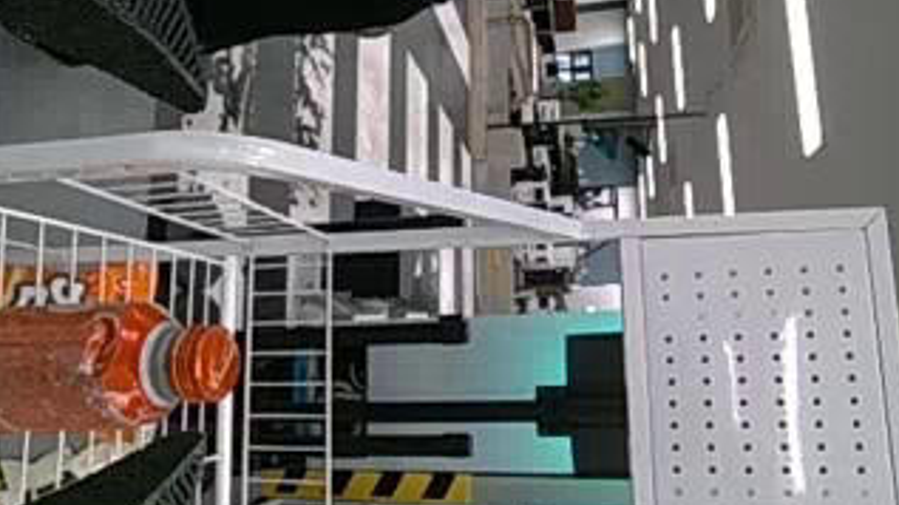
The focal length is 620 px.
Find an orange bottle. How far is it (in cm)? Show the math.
Position in the image: (83, 367)
Endpoints: (92, 308), (96, 430)
Apparent size = √((96 - 92)² + (430 - 308)²) = 122 px
Real size ≈ 5.9 cm
Depth = focal length × real size / apparent size = 620 × 5.9 / 122 = 30.0 cm
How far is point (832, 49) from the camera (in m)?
3.597
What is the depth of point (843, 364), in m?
0.439
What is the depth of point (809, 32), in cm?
387.0
